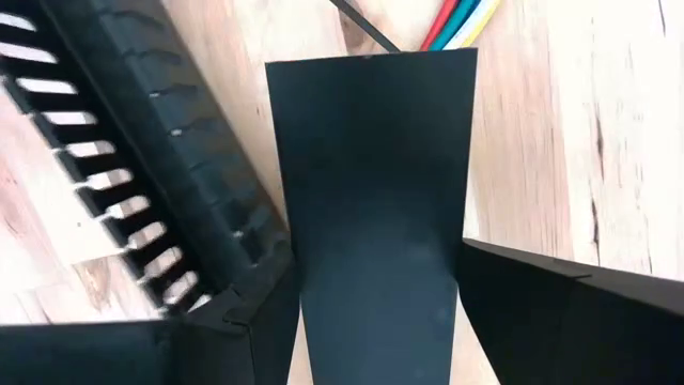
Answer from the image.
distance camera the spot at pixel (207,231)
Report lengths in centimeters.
17.1 cm

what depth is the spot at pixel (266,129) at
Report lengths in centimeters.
16.4 cm

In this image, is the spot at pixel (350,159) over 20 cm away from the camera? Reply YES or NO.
NO

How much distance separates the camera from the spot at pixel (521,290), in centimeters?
7.5 cm

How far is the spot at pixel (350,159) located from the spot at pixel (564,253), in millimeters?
144 mm

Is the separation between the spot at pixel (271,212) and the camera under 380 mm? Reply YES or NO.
YES

